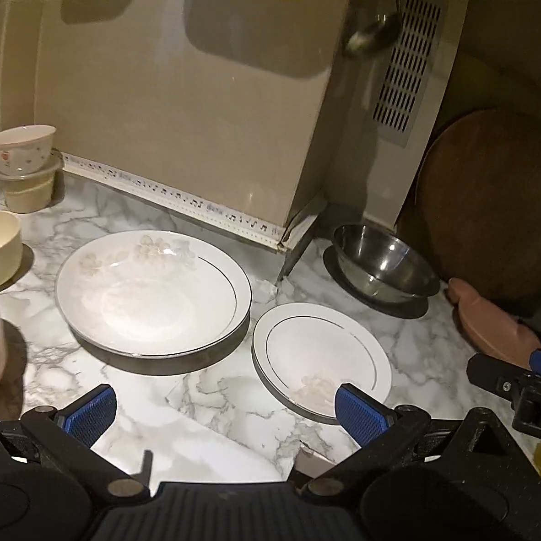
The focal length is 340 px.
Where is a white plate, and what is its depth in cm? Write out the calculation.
Location: (137, 294)
Opposite edges: (55, 294), (251, 294)
Span in pixels = 251 − 55 = 196 px
True span ≈ 19.8 cm
Depth = focal length × true span / span in pixels = 340 × 19.8 / 196 = 34.3 cm
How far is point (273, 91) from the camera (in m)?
0.32
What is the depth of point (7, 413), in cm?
23.2
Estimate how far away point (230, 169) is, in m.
0.39
